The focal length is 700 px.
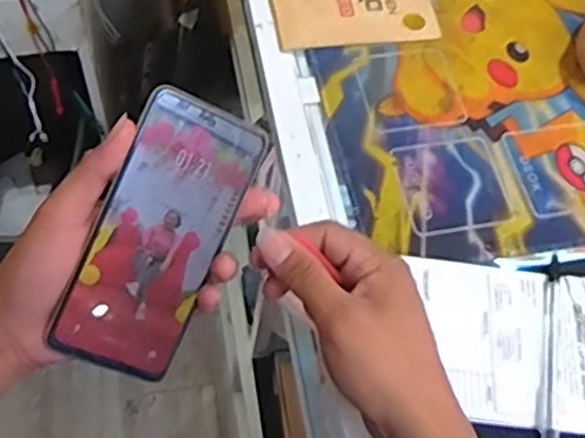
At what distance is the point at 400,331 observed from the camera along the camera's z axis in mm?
375

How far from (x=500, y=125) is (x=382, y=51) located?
0.112m

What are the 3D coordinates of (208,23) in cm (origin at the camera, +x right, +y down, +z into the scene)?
(-12.7, -29.8, 104.4)

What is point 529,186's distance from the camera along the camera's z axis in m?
0.542

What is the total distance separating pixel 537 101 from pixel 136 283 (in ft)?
1.188

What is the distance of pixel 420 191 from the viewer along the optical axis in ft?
1.739

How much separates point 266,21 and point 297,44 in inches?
1.39

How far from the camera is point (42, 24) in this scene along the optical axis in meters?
0.976

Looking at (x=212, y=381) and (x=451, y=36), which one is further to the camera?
(x=212, y=381)

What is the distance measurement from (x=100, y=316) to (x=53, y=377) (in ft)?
3.622

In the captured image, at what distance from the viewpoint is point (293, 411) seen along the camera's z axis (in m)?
1.143

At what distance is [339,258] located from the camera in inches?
16.05

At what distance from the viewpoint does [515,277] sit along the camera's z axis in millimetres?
505

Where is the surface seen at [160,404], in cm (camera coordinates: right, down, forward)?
(-27.4, 38.4, 144.2)

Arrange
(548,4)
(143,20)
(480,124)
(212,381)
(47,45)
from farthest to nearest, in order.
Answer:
(212,381) → (143,20) → (47,45) → (548,4) → (480,124)

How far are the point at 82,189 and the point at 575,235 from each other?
13.86 inches

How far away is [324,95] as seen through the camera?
563mm

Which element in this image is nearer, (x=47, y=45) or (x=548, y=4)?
(x=548, y=4)

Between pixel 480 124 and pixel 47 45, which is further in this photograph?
pixel 47 45

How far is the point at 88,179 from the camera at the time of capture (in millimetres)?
378

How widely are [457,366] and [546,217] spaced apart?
0.140 m

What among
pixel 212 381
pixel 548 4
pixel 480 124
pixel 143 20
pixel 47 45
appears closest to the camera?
pixel 480 124

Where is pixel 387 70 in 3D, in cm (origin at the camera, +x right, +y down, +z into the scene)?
(7.7, -12.2, 57.6)
